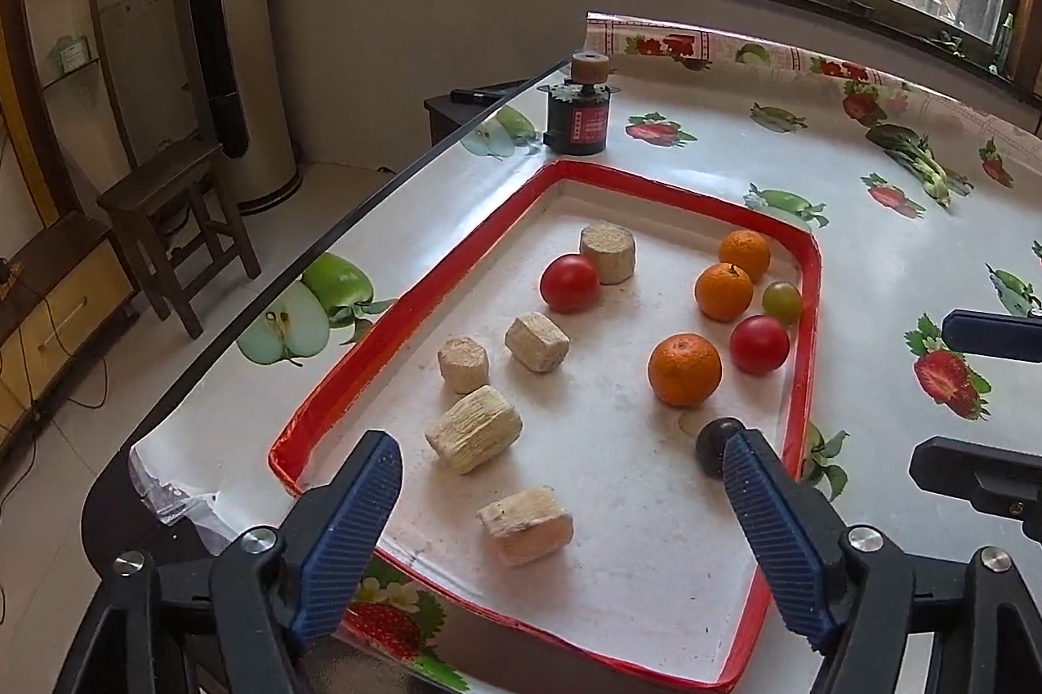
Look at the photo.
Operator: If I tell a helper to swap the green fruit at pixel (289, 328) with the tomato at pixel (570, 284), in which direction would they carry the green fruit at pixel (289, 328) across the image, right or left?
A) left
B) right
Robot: B) right
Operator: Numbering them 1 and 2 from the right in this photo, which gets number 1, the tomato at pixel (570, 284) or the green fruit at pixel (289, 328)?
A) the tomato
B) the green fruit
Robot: A) the tomato
